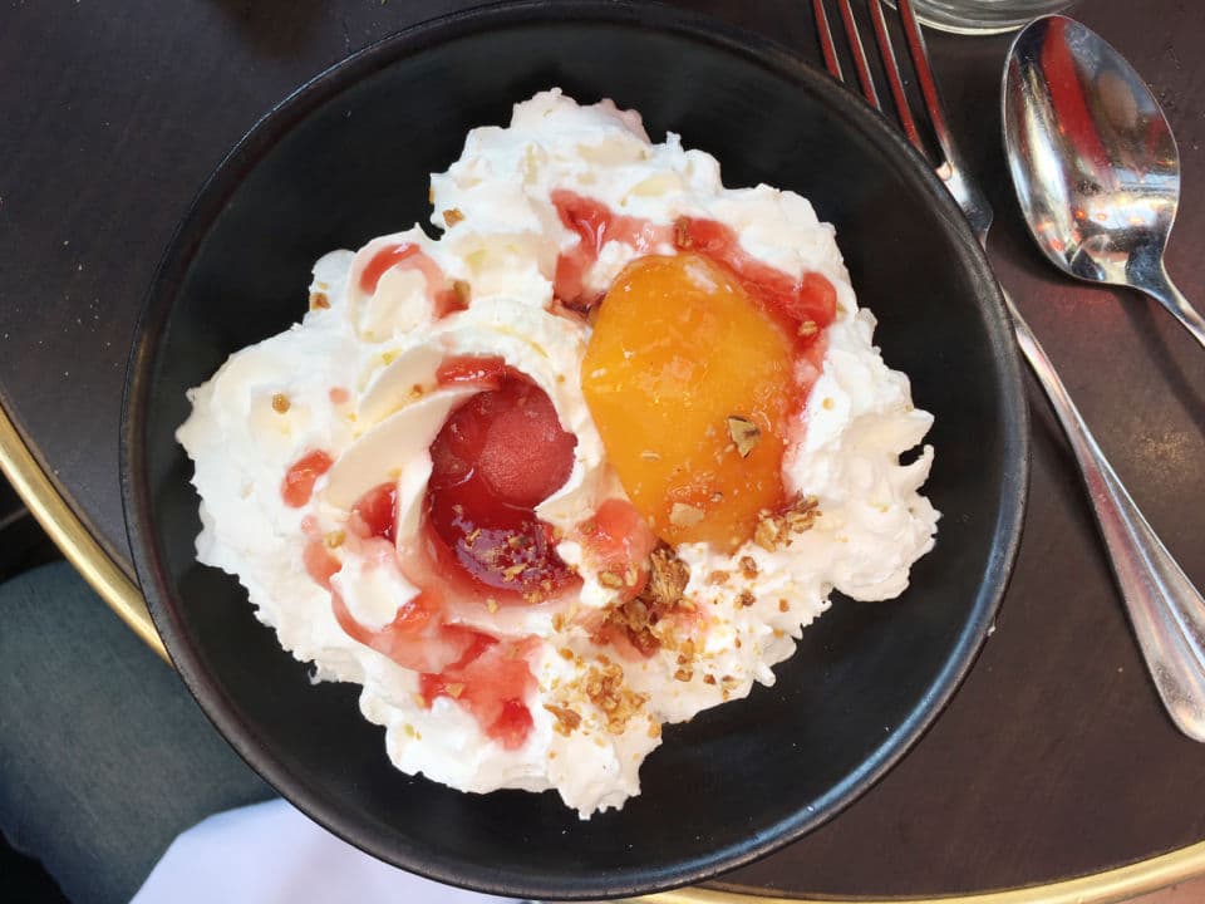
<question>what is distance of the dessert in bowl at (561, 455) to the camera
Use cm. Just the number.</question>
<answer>33.7</answer>
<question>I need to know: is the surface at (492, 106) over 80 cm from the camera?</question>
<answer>no</answer>
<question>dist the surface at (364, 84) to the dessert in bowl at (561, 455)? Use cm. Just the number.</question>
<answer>9.3</answer>
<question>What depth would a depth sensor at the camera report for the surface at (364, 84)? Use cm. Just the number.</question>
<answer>34.7</answer>
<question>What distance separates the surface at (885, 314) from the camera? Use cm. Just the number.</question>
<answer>36.6</answer>
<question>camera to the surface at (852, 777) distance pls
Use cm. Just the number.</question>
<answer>35.2</answer>
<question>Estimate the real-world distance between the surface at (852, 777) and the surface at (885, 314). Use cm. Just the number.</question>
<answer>10.7</answer>
